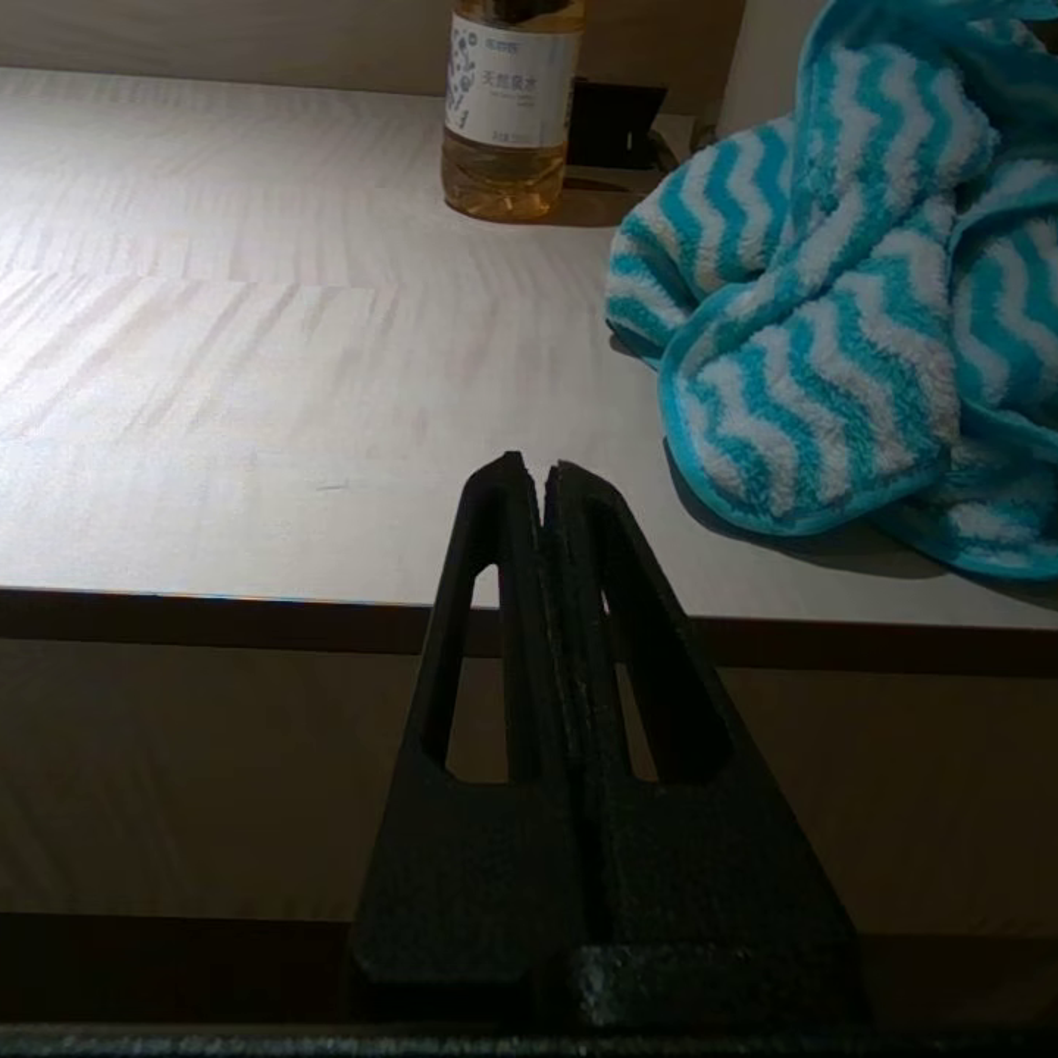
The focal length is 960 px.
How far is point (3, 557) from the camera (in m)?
0.270
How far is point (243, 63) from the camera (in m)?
0.664
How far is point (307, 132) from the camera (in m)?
0.595
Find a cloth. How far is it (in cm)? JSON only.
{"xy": [910, 350], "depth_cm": 27.8}
